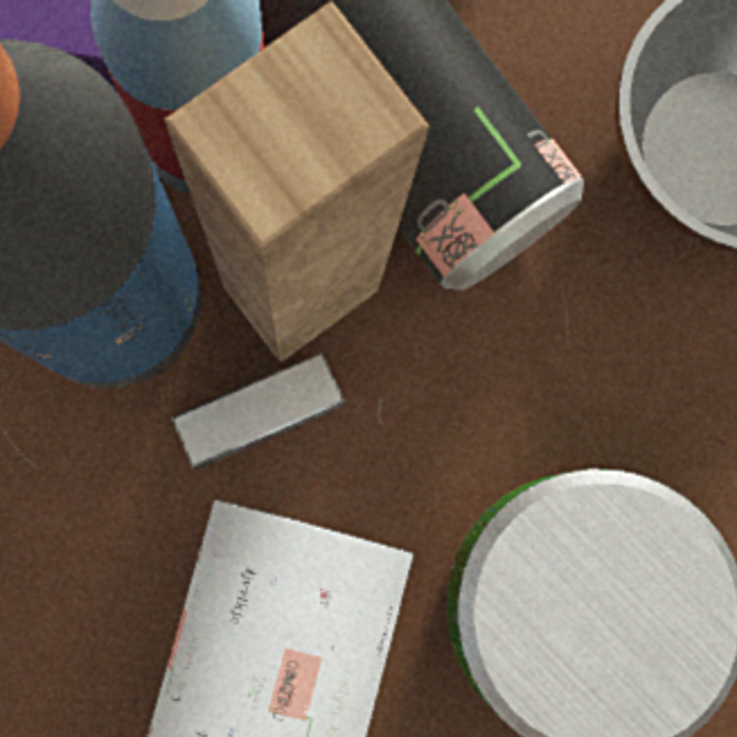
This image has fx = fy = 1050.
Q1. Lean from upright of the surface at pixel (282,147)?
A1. 90°

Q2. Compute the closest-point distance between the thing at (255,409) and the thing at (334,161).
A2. 0.5 cm

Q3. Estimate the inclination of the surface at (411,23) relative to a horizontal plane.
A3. 13°

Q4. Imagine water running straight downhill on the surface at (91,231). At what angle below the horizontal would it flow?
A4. 64°

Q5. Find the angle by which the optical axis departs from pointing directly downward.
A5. 9°

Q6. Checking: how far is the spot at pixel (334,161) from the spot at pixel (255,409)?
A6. 13.8 cm

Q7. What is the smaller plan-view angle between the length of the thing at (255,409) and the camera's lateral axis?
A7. 24°

